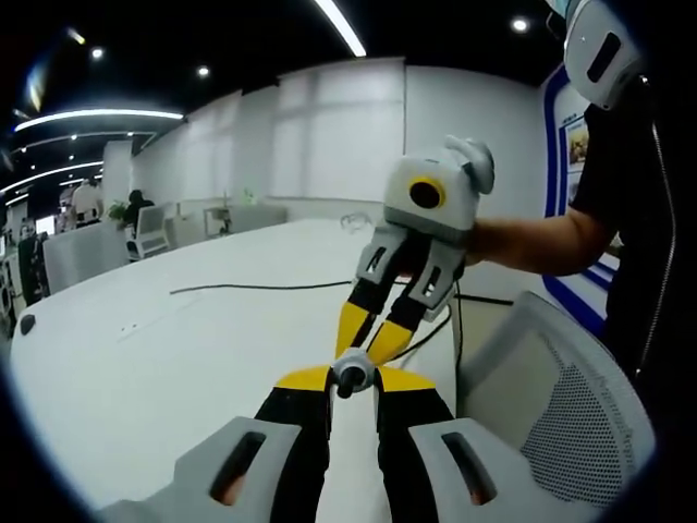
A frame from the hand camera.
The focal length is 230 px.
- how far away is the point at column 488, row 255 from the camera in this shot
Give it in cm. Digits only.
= 25.1
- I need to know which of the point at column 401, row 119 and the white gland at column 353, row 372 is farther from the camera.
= point at column 401, row 119
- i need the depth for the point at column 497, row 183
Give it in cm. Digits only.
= 205.4
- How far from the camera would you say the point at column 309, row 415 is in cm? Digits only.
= 6.6
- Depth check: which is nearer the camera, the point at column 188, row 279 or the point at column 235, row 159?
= point at column 188, row 279
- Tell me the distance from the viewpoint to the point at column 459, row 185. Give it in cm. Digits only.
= 14.0
